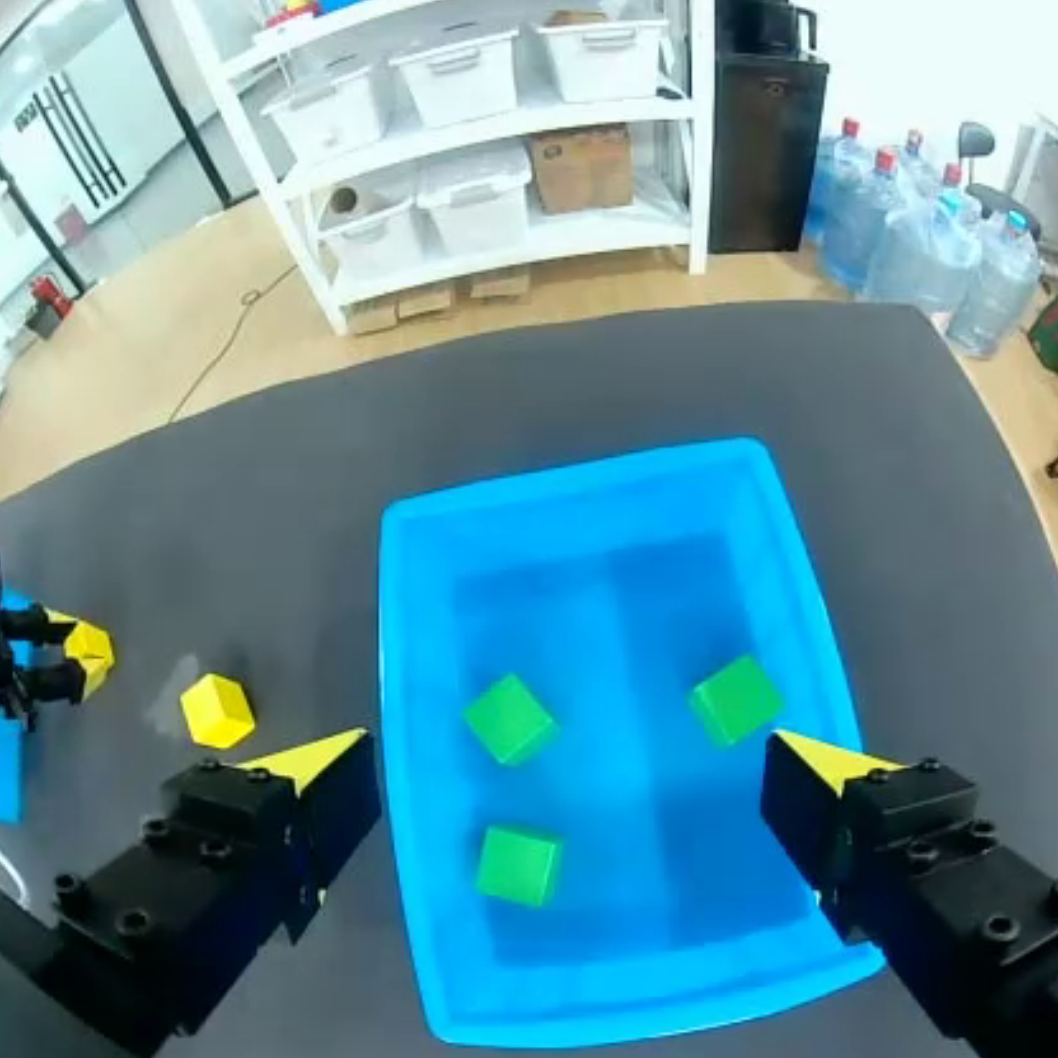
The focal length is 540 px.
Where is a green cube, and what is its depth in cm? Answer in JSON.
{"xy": [507, 715], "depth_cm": 21.8}
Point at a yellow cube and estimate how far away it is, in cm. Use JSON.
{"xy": [219, 715], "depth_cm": 23.2}
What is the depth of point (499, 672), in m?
0.258
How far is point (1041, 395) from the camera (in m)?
1.100
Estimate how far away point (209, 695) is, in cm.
23.7
